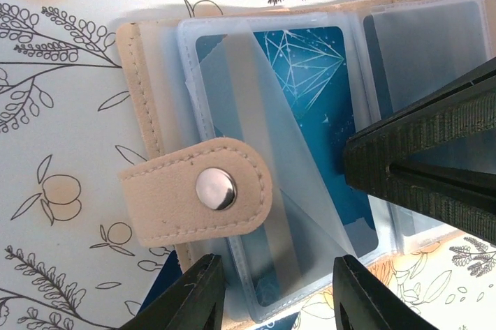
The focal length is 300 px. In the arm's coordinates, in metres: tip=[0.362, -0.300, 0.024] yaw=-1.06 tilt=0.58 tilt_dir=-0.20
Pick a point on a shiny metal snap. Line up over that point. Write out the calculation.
Shiny metal snap: at (214, 183)
Going straight down, the gripper lands at: (276, 267)
Gap right in the picture ≈ -0.025 m
Gap up in the picture ≈ 0.030 m
Picture right, in the arm's axes = (cos(yaw), sin(yaw)) = (cos(-1.06), sin(-1.06)) = (0.489, -0.872)
Picture up, in the arm's axes = (-sin(yaw), cos(yaw)) = (0.872, 0.489)
Move = gap right * picture right + gap up * picture up = -0.025 * (0.489, -0.872) + 0.030 * (0.872, 0.489) = (0.014, 0.036) m
New position = tip + move = (0.362, -0.300) + (0.014, 0.036) = (0.376, -0.264) m
Length of the move = sqrt(0.014^2 + 0.036^2) = 0.039 m
Lined up to begin with (within 0.02 m)? 0.039 >= 0.02, so no
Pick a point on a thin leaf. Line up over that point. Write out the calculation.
Thin leaf: at (31, 200)
Going straight down, the gripper lands at: (276, 267)
Gap right in the picture ≈ -0.069 m
Gap up in the picture ≈ 0.024 m
Picture right, in the arm's axes = (cos(yaw), sin(yaw)) = (cos(-1.06), sin(-1.06)) = (0.489, -0.872)
Picture up, in the arm's axes = (-sin(yaw), cos(yaw)) = (0.872, 0.489)
Move = gap right * picture right + gap up * picture up = -0.069 * (0.489, -0.872) + 0.024 * (0.872, 0.489) = (-0.013, 0.072) m
New position = tip + move = (0.362, -0.300) + (-0.013, 0.072) = (0.349, -0.228) m
Length of the move = sqrt((-0.013)^2 + 0.072^2) = 0.073 m
Lined up to begin with (within 0.02 m)? 0.073 >= 0.02, so no
